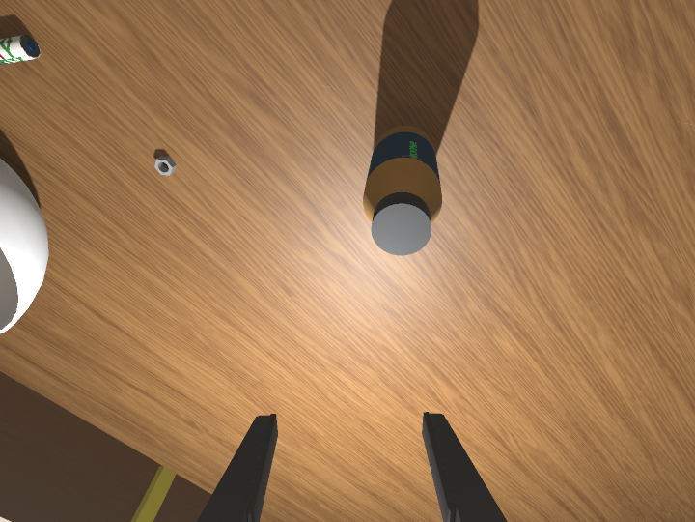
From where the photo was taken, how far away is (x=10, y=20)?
0.863 feet

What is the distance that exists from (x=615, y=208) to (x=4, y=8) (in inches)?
17.38

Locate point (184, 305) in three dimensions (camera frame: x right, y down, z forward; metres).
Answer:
(-0.166, 0.046, 0.397)

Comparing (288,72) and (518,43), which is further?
(288,72)

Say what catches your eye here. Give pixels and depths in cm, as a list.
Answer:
- battery (18,49): 25.9 cm
- nut (162,168): 30.8 cm
- bottle (403,190): 19.9 cm

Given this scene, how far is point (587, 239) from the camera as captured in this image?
299 mm

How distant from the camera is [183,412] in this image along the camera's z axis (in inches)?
20.11

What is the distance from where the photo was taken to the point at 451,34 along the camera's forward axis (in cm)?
23.5

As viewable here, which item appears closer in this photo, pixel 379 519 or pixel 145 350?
pixel 145 350

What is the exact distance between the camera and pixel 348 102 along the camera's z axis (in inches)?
10.43

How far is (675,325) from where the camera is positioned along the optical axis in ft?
1.09

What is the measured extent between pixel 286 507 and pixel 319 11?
68.4cm

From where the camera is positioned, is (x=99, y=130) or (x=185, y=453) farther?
(x=185, y=453)

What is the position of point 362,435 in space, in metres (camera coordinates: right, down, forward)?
(0.019, 0.218, 0.488)

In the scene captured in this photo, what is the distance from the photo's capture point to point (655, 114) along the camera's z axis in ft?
0.81

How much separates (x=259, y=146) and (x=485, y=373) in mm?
306

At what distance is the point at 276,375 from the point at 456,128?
1.055 feet

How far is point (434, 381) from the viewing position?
413 millimetres
